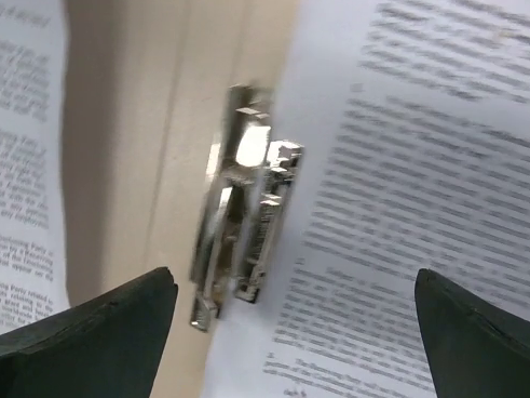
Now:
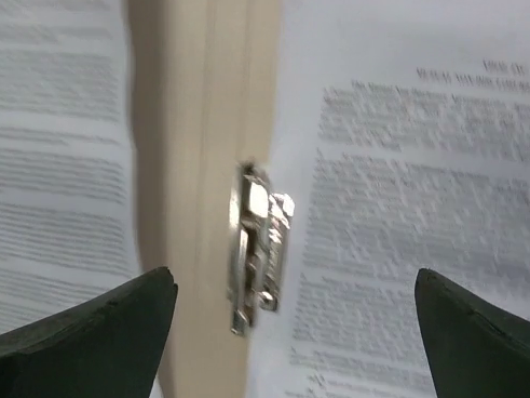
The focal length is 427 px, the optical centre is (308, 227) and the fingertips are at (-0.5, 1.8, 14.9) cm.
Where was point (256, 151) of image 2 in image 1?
[260, 73]
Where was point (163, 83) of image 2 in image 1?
out of view
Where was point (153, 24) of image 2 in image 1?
out of view
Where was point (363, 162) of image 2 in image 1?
[417, 114]
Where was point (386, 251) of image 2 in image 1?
[424, 244]
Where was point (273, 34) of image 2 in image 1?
out of view
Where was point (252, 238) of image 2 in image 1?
[237, 200]
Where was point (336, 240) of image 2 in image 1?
[356, 220]
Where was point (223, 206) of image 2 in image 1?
[201, 148]
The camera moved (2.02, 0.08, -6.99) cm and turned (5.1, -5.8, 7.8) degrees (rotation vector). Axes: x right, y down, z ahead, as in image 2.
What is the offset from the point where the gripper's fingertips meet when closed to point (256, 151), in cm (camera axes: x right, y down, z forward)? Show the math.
Match in image 1: (260, 73)
Lens distortion: small
Without the rotation = (260, 73) rotated by (-5.1, 5.8, -7.8) degrees = (287, 120)
Parallax in x = 287 - 256 = 31 px
Pixels from centre = 287 - 308 = -21 px
Depth = (focal length × move right - pixels from centre × move ahead) / parallax = (427 × 2.02 - (-21) × (-6.99)) / 31 = (862.54 - 146.79) / 31 = 715.75 / 31 = 23.1 cm
Right of the camera = (x - centre x) × depth / focal length = (256 - 308) × 23.1 / 427 = -2.8 cm
Down from the camera = (y - centre y) × depth / focal length = (151 - 227) × 23.1 / 427 = -4.1 cm
From the fingertips = (right, down, depth) - fingertips = (-2.8, -4.1, 23.1) - (-0.5, 1.8, 14.9) = (-2.3, -5.9, 8.2) cm
Would closing now pinch that exact spot? no
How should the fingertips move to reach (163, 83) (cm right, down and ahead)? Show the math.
Match in image 1: out of view, so can't triangulate
Estimated depth ≈ 22.5 cm
Right of the camera = (x - centre x) × depth / focal length = (163 - 308) × 22.5 / 427 = -7.6 cm
Down from the camera = (y - centre y) × depth / focal length = (83 - 227) × 22.5 / 427 = -7.6 cm
From the fingertips = (right, down, depth) - fingertips = (-7.6, -7.6, 22.5) - (-0.5, 1.8, 14.9) = (-7.1, -9.4, 7.6) cm
Would closing now pinch that exact spot? no
